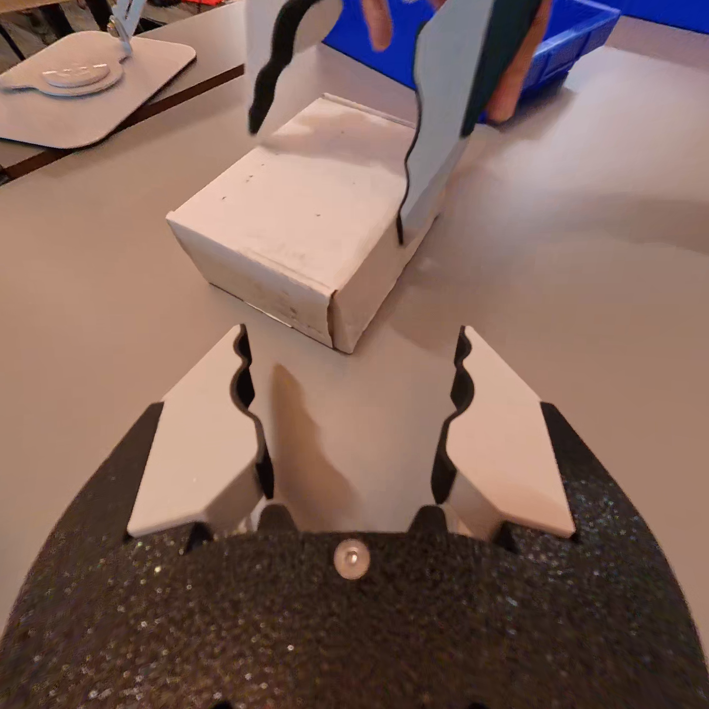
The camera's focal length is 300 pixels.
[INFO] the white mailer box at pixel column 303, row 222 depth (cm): 15.8
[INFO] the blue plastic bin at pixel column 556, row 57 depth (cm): 28.8
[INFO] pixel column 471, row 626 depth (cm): 4.3
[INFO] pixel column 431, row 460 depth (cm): 15.6
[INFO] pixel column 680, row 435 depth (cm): 16.4
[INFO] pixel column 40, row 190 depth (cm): 24.3
